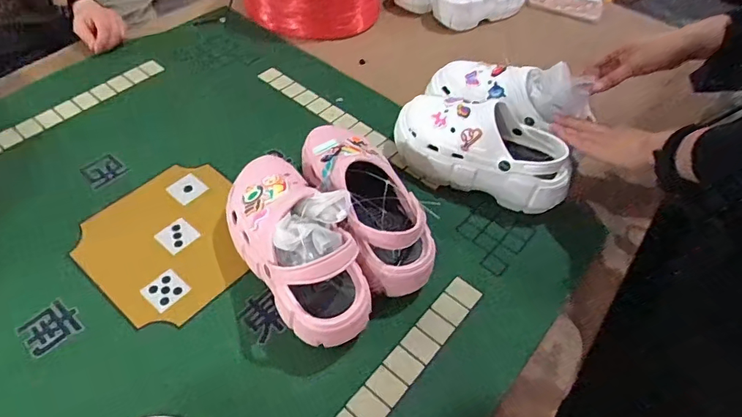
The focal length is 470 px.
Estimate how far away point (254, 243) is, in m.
0.51
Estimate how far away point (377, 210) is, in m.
0.56
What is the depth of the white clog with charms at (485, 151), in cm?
69.5
